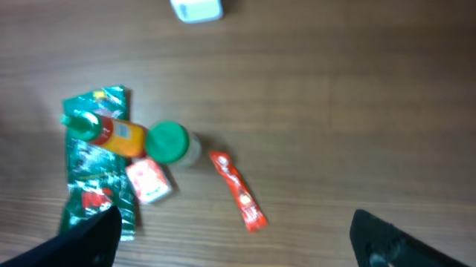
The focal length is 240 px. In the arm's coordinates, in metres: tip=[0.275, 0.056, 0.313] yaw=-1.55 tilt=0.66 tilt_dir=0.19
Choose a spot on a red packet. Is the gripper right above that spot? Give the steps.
Red packet: pixel (253, 216)
Spot straight below the gripper: (261, 195)
Offset right in the image ≈ -0.012 m
Offset up in the image ≈ -0.033 m
Image right, in the arm's axes = (cos(yaw), sin(yaw)) = (cos(-1.55), sin(-1.55)) = (0.021, -1.000)
Image up, in the arm's axes = (-sin(yaw), cos(yaw)) = (1.000, 0.021)
Move = offset right × image right + offset up × image up = -0.012 × (0.021, -1.000) + (-0.033) × (1.000, 0.021) = (-0.033, 0.011) m
New position = tip + move = (0.275, 0.056) + (-0.033, 0.011) = (0.242, 0.067) m
Distance to move = √((-0.033)² + 0.011²) = 0.035 m
Lined up (within 0.02 m)? 0.035 ≥ 0.02, so no
